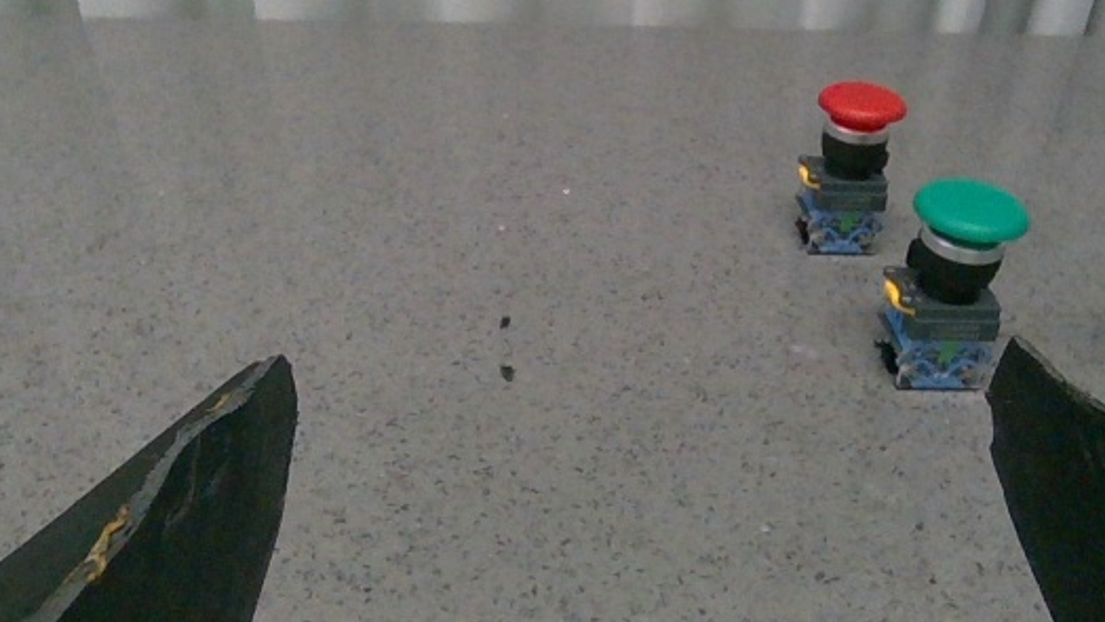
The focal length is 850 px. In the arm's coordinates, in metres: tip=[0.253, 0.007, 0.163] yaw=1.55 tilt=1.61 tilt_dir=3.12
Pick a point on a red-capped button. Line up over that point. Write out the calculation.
Red-capped button: pixel (853, 163)
Spot straight below the gripper: below the image
Offset right in the image: about 0.129 m
Offset up in the image: about 0.260 m
Image right, in the arm's axes = (cos(yaw), sin(yaw)) = (cos(1.55), sin(1.55)) = (0.021, 1.000)
Image up, in the arm's axes = (-sin(yaw), cos(yaw)) = (-1.000, 0.021)
Move = offset right * image right + offset up * image up = 0.129 * (0.021, 1.000) + 0.260 * (-1.000, 0.021) = (-0.257, 0.134) m
Goal = tip + move = (0.253, 0.007) + (-0.257, 0.134) = (-0.004, 0.141) m
Length of the move = sqrt((-0.257)^2 + 0.134^2) = 0.290 m
Lined up already (within 0.02 m)? 0.290 >= 0.02, so no
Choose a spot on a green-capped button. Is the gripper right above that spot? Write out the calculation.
Green-capped button: pixel (960, 275)
Spot straight below the gripper: below the image
Offset right in the image: about 0.137 m
Offset up in the image: about 0.167 m
Image right, in the arm's axes = (cos(yaw), sin(yaw)) = (cos(1.55), sin(1.55)) = (0.021, 1.000)
Image up, in the arm's axes = (-sin(yaw), cos(yaw)) = (-1.000, 0.021)
Move = offset right * image right + offset up * image up = 0.137 * (0.021, 1.000) + 0.167 * (-1.000, 0.021) = (-0.164, 0.141) m
Goal = tip + move = (0.253, 0.007) + (-0.164, 0.141) = (0.089, 0.148) m
Length of the move = sqrt((-0.164)^2 + 0.141^2) = 0.216 m
Lined up (within 0.02 m)? 0.216 >= 0.02, so no
